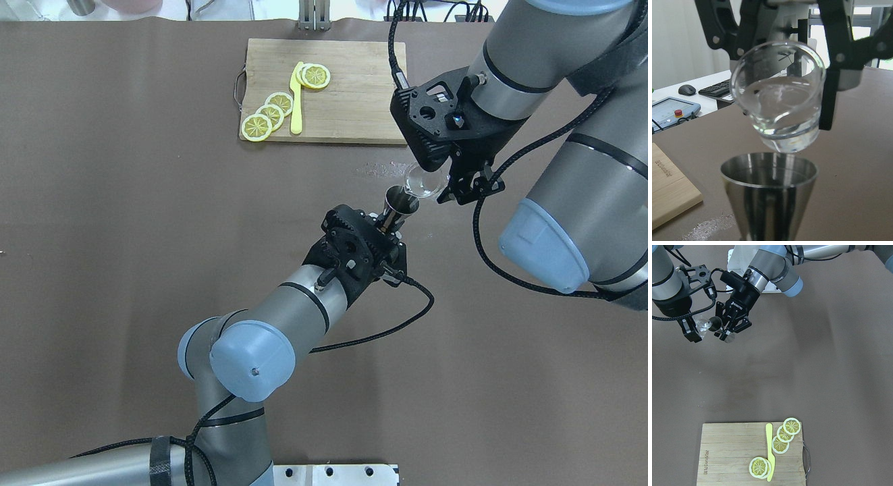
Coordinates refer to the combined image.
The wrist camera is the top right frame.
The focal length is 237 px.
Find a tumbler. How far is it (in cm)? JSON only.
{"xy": [780, 97], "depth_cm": 14.4}
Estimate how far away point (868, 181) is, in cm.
44.5
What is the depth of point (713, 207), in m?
0.41
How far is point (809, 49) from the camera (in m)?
0.14
